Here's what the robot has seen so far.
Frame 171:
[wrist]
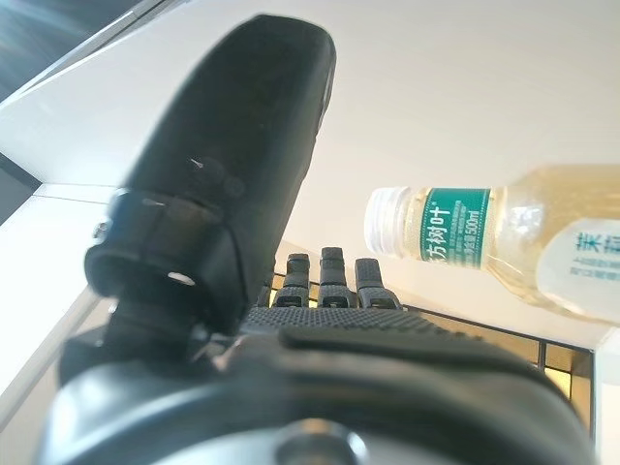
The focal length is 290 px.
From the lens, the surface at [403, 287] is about 53.9cm away.
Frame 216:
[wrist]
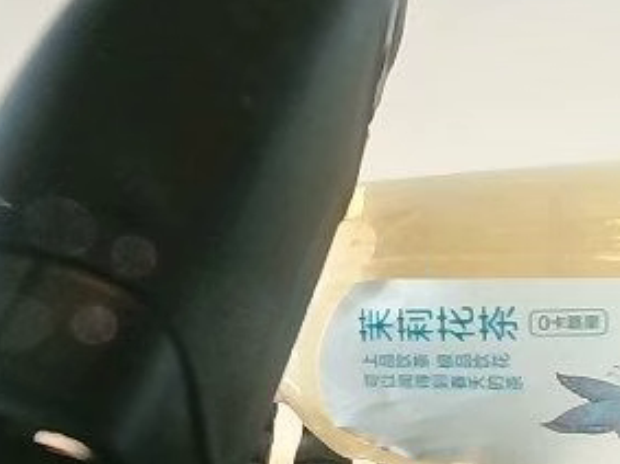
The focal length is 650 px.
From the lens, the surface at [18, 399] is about 5.1cm away.
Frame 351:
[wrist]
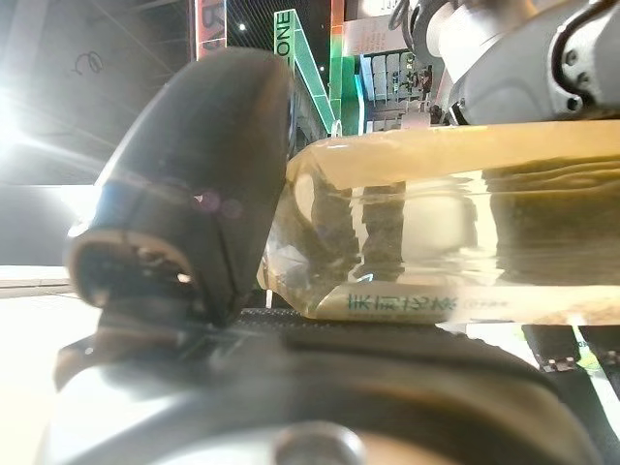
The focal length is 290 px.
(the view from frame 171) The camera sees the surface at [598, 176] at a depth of 11.5cm.
